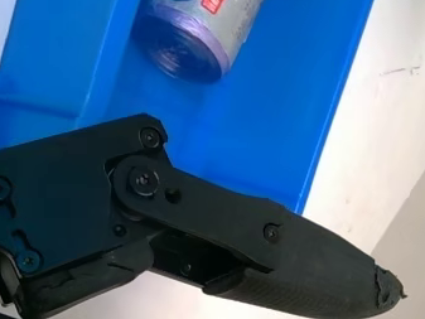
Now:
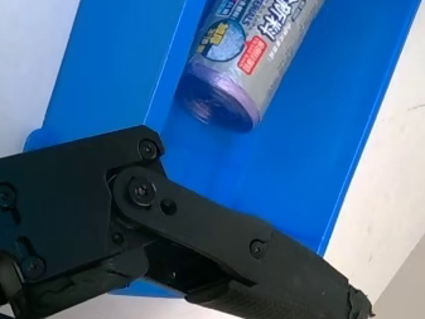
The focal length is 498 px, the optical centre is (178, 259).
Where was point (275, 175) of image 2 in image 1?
[248, 135]
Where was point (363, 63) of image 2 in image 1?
[335, 10]
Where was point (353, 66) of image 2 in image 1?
[324, 14]
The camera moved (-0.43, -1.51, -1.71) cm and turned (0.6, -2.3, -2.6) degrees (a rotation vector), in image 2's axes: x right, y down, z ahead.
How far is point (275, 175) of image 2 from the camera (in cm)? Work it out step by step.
Match in image 1: (248, 135)
Lens distortion: small
Corrected for the turn = (248, 135) rotated by (-0.6, 2.3, 2.6) degrees = (274, 143)
Parallax in y = 143 − 175 = -32 px
Pixels from centre = 143 − 259 = -116 px
Depth = (focal length × move down − pixels from centre × move ahead) / parallax = (498 × (-1.51) − (-116) × (-1.71)) / (-32) = (-751.98 − 198.36) / (-32) = -950.34 / (-32) = 29.7 cm
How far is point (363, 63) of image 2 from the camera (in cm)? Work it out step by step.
Match in image 1: (335, 10)
Lens distortion: small
Corrected for the turn = (335, 10) rotated by (-0.6, 2.3, 2.6) degrees = (368, 21)
Parallax in y = 21 − 63 = -42 px
Pixels from centre = 21 − 259 = -238 px
Depth = (focal length × move down − pixels from centre × move ahead) / parallax = (498 × (-1.51) − (-238) × (-1.71)) / (-42) = (-751.98 − 406.98) / (-42) = -1158.96 / (-42) = 27.6 cm
